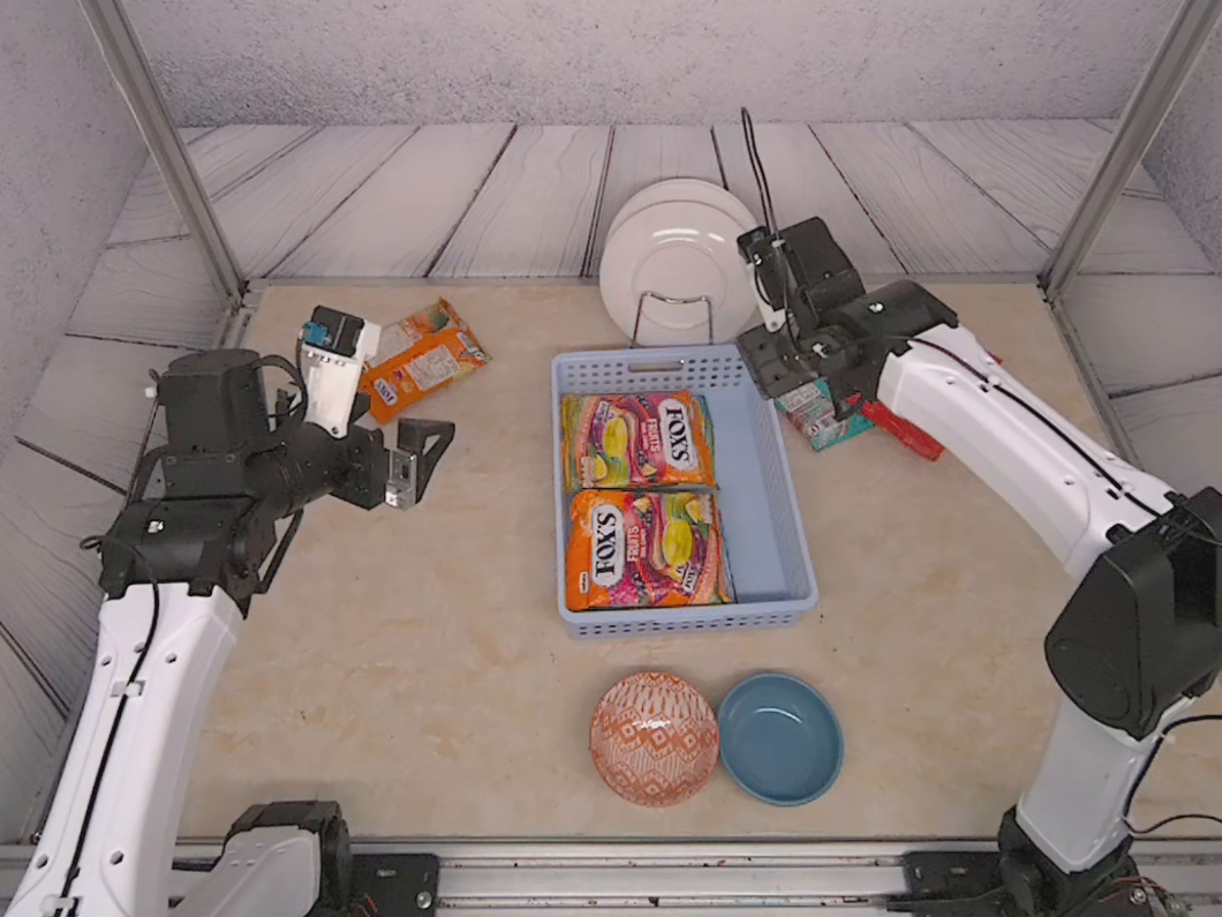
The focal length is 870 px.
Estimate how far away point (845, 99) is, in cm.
104.4
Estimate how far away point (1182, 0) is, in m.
0.953
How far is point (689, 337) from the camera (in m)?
1.036
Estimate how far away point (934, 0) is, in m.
0.959
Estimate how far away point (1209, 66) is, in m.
0.960
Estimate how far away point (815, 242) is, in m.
0.671
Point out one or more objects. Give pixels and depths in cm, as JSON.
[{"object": "blue bowl", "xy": [781, 737], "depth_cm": 82.7}, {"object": "metal wire plate rack", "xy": [648, 295], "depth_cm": 104.3}]
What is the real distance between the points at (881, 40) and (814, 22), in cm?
8.4
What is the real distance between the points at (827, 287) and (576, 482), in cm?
42.3
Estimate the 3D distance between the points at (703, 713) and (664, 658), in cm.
9.2
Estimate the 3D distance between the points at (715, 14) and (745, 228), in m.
0.246
